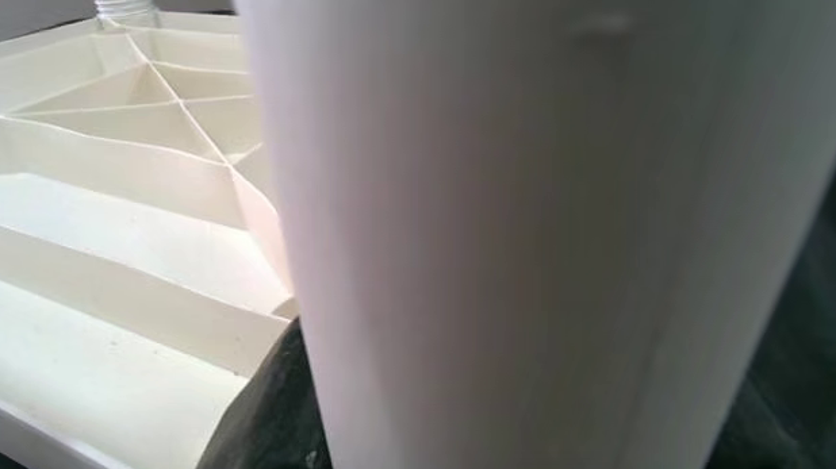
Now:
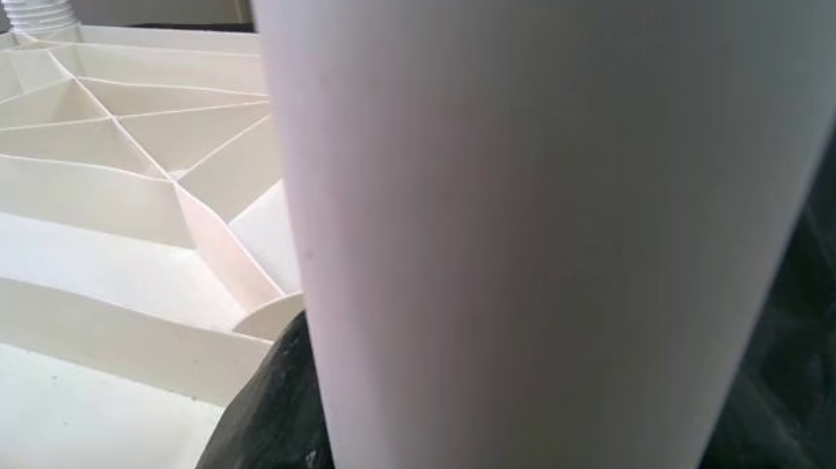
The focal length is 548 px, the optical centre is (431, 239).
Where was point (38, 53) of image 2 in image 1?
[119, 38]
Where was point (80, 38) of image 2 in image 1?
[157, 24]
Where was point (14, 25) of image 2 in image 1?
[100, 10]
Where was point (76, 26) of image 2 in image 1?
[154, 12]
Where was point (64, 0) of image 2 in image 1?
out of view
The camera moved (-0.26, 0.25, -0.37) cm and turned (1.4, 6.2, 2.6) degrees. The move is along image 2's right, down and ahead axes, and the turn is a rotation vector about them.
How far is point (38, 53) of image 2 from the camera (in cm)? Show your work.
Match in image 1: (119, 38)
Lens distortion: small
Corrected for the turn = (119, 38) rotated by (-1.4, -6.2, -2.6) degrees = (29, 56)
Shift in x = 29 − 38 = -9 px, too small to triangulate
Depth by eye ≈ 32.3 cm
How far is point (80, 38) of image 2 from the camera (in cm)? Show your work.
Match in image 1: (157, 24)
Lens distortion: small
Corrected for the turn = (157, 24) rotated by (-1.4, -6.2, -2.6) degrees = (71, 41)
Shift in x = 71 − 80 = -9 px, too small to triangulate
Depth by eye ≈ 34.5 cm
